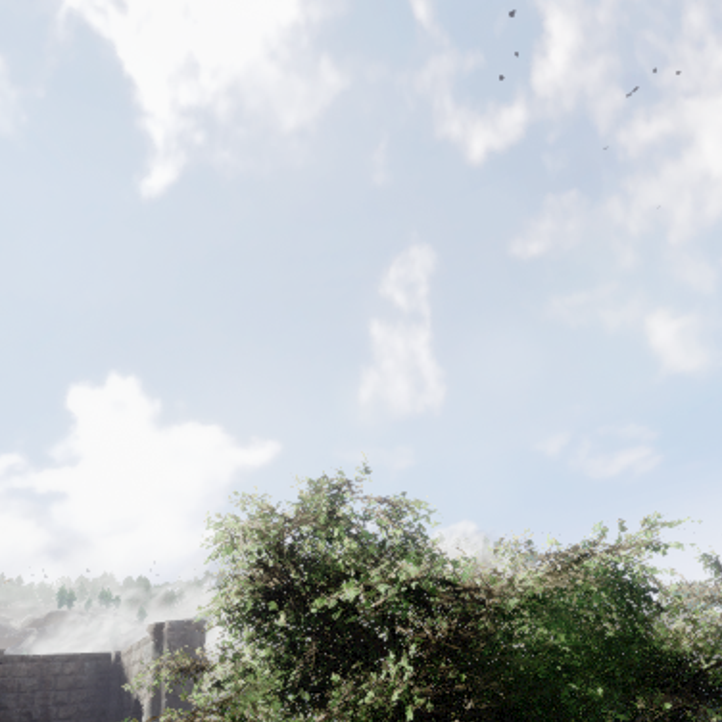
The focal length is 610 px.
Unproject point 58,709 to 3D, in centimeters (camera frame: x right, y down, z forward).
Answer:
(-1040, 1230, 2231)

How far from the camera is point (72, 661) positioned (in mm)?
23268

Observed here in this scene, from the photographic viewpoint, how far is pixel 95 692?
76.1 ft

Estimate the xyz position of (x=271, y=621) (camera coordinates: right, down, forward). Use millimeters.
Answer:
(-1185, 3654, 8594)

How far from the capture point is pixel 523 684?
23.3 feet

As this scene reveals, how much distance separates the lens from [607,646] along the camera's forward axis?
786cm

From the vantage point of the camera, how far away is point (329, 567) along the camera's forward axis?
8.66 m

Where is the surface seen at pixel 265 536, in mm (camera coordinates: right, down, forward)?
(-1290, 2534, 8837)

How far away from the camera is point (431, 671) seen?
264 inches

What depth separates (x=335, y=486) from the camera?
36.4 feet

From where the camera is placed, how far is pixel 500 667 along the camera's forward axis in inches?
269

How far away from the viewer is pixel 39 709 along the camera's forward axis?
22.0m
